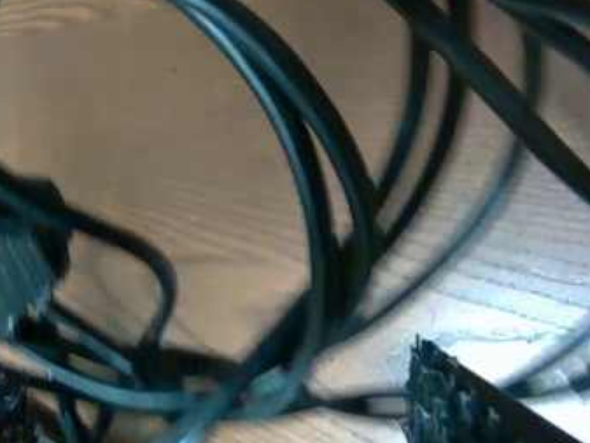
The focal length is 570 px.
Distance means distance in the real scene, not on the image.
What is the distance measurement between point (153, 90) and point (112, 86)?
0.174 feet

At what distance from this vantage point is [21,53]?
0.542 m

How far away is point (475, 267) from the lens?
0.296m

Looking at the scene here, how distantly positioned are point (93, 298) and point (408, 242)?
0.304 meters

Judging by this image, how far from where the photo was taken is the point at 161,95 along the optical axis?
421 mm

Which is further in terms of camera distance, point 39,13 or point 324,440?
point 39,13

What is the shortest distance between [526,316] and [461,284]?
32mm

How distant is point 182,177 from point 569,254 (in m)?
0.251

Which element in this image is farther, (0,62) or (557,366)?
(0,62)

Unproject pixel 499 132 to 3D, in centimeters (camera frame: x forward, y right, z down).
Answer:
(28.5, 9.4, -4.2)

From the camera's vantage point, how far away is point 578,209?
0.882 ft

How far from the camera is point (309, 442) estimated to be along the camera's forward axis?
36.2 centimetres

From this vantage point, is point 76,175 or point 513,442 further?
point 76,175

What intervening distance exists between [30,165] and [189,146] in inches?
9.37

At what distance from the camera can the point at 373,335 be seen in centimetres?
33.1

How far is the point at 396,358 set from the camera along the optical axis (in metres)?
0.323

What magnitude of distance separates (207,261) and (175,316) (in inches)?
2.22

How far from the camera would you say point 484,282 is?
0.965 ft

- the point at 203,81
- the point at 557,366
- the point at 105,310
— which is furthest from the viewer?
the point at 105,310

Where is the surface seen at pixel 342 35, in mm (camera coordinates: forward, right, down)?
(329, 26, -105)

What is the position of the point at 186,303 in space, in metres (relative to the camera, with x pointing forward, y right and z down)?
(0.420, -0.082, 0.062)

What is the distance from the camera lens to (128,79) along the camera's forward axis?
442 mm

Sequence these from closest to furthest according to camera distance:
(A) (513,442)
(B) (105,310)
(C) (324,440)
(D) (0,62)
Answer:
1. (A) (513,442)
2. (C) (324,440)
3. (B) (105,310)
4. (D) (0,62)
